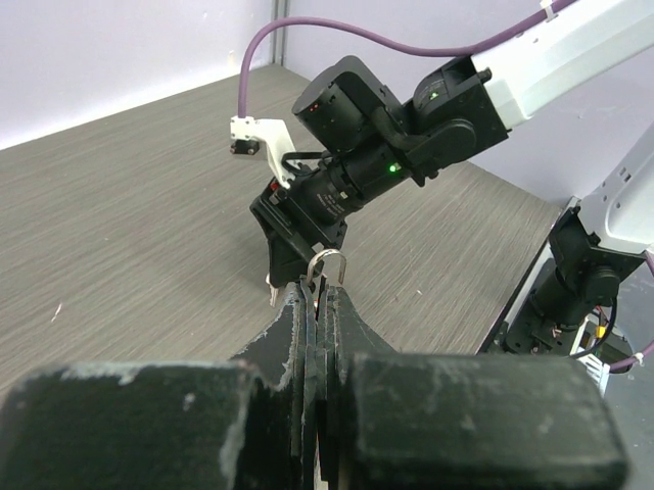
Which of these is closer to the viewer: the grey wood-grain table near (132, 235) or the pale wall near (102, 50)? Return JSON. -> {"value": "grey wood-grain table"}
the white bracket near (257, 136) further than 0.2 m from cam
Return JSON. -> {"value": true}
In this picture, how far from the camera is point (135, 357), in meters? A rough figure will do. Return JSON. -> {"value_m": 0.40}
Say the depth of point (413, 140). Give it in meters. A rough figure will do. Return JSON. -> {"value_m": 0.32}
Checking: how far is the pale wall near (102, 50) from the grey wood-grain table near (132, 235), in meters? A rough figure will do. Return JSON. -> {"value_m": 0.36}
If I'm looking through this camera, how far away is point (274, 243), in meters? A rough figure will do. Return JSON. -> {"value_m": 0.42}
Say which is nearer to the lens: point (425, 199) or point (483, 308). Return JSON. -> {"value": "point (483, 308)"}
Can you tell me which is farther away, point (295, 190) or point (618, 44)? Return JSON. -> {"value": "point (295, 190)"}
